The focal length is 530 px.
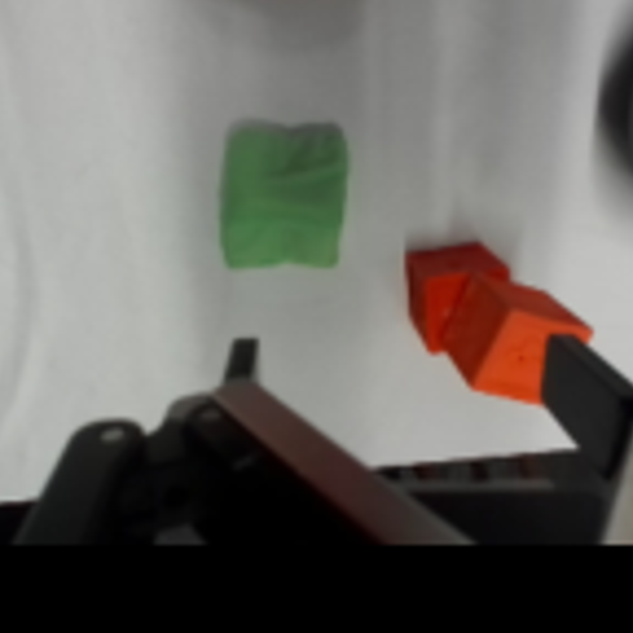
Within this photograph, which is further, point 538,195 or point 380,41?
point 538,195

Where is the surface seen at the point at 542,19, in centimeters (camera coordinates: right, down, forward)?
(14.5, -19.1, 33.3)

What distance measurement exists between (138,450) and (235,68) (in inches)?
11.73

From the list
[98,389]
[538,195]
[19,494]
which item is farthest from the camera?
[19,494]

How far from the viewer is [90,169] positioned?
351 millimetres

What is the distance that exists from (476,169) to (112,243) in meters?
0.266

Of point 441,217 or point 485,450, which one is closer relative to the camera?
point 441,217

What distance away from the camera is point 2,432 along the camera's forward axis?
0.436 metres

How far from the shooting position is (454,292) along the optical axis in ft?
1.150

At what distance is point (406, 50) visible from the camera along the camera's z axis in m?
0.335

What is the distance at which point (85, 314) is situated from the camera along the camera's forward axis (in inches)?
15.62

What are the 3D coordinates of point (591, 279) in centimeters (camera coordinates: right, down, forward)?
(21.1, -3.0, 41.8)

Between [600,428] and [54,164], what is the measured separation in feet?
1.156

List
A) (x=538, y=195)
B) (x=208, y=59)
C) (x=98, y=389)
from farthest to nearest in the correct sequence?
(x=98, y=389) → (x=538, y=195) → (x=208, y=59)

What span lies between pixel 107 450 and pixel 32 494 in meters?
0.445

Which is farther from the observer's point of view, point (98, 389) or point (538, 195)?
point (98, 389)

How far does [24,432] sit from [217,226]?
0.242m

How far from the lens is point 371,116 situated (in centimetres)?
35.1

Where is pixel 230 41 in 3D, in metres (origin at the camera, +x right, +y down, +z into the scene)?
(-0.055, -0.175, 0.324)

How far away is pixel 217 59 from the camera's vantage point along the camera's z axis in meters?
0.328

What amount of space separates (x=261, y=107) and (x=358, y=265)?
133mm

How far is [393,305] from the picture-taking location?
415mm

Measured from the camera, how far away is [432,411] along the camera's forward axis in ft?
1.514
